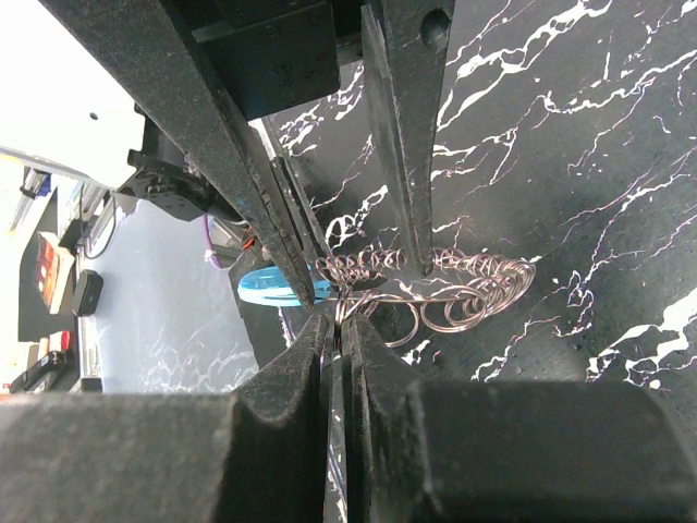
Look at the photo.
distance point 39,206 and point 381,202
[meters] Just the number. 1.137
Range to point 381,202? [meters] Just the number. 0.357
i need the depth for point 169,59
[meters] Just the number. 0.095
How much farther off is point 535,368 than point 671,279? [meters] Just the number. 0.036
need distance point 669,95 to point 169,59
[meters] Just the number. 0.260
